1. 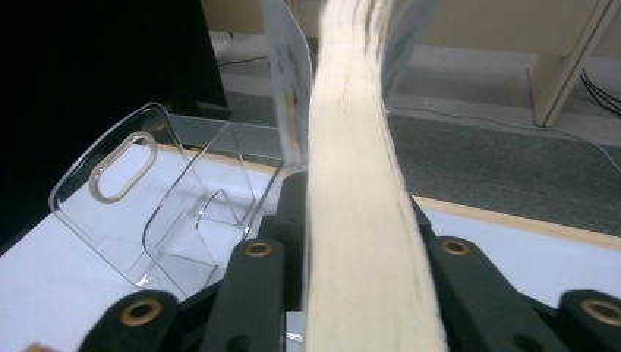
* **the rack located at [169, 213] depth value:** 26 cm
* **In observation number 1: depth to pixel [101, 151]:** 28 cm
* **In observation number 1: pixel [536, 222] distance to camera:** 36 cm
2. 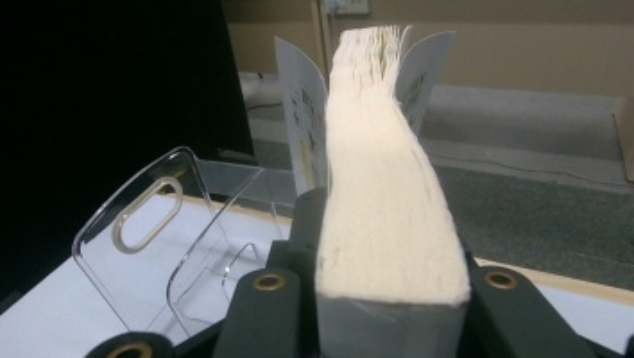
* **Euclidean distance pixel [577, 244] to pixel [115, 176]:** 157 cm
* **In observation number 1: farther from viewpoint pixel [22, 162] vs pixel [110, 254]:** pixel [22, 162]
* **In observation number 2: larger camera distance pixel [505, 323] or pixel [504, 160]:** pixel [504, 160]
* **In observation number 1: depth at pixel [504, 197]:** 119 cm
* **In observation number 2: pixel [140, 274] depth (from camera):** 34 cm
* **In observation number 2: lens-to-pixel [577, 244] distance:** 121 cm
